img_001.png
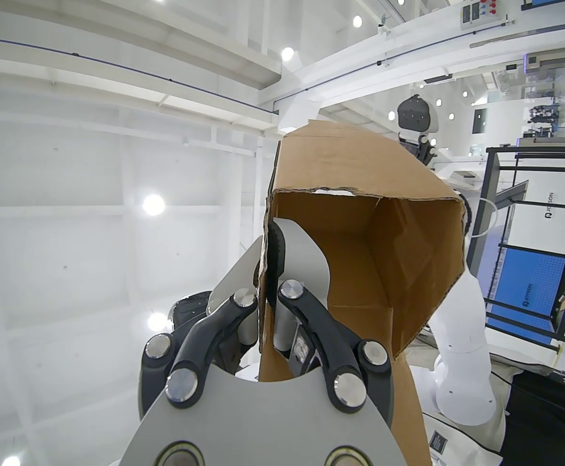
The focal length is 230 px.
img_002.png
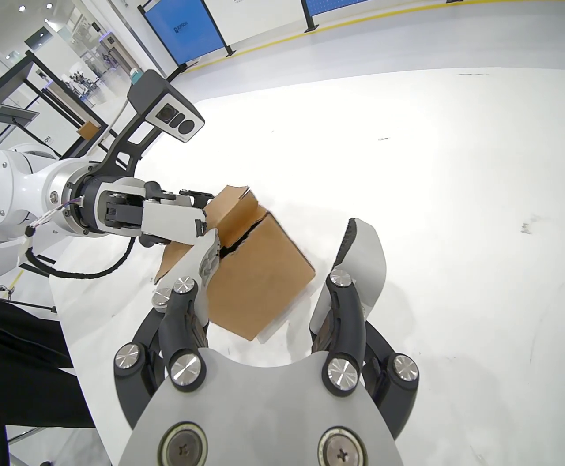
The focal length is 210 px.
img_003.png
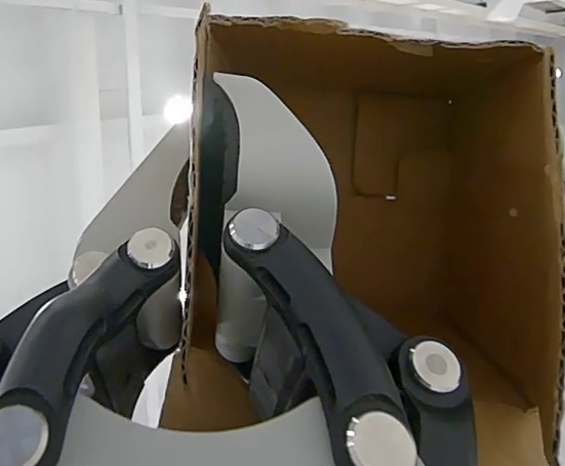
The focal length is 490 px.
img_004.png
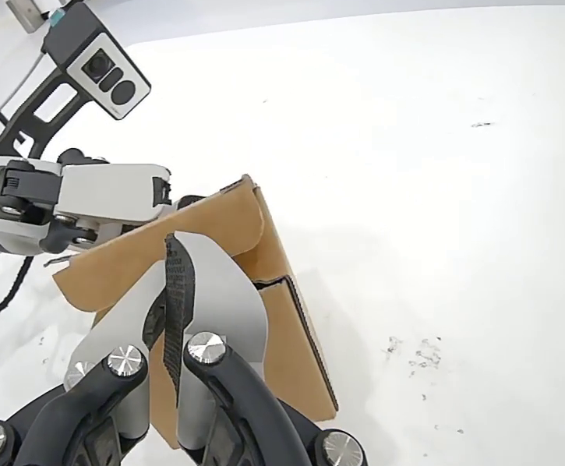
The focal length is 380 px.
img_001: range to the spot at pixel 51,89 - 3.04m
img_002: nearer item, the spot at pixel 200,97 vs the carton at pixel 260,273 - the carton at pixel 260,273
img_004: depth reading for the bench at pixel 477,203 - 0.24m
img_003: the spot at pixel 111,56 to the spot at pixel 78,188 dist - 1.44m
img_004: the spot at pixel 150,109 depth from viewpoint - 0.43m
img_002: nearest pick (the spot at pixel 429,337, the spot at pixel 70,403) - the spot at pixel 429,337
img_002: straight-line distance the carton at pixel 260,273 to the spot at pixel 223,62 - 3.91m
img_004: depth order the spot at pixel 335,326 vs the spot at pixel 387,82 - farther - the spot at pixel 387,82
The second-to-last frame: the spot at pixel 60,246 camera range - 5.07m
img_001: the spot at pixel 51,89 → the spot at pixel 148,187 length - 1.97m
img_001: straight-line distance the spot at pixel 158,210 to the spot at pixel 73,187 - 1.34m
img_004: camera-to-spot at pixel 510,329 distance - 0.20m
